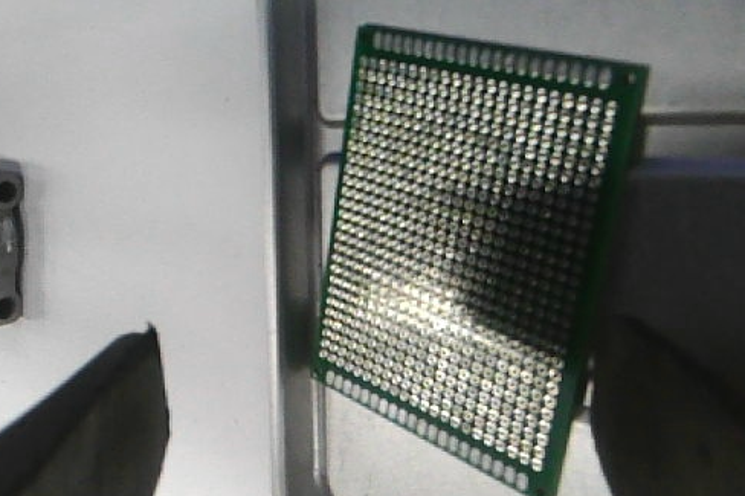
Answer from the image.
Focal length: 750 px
(1) does the gripper's pointing line pass within 0.6 inches of the circuit board at pixel [487, 151]
Return JSON.
Solution: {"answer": false}
(2) How far is the circuit board at pixel [487, 151] from where the picture was taken? In inches, please. Return JSON.
Solution: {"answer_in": 5.5}
